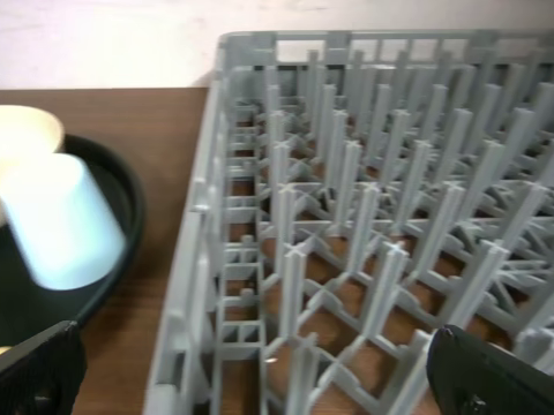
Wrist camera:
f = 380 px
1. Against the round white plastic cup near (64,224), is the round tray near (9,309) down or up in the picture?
down
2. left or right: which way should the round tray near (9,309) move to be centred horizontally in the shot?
right
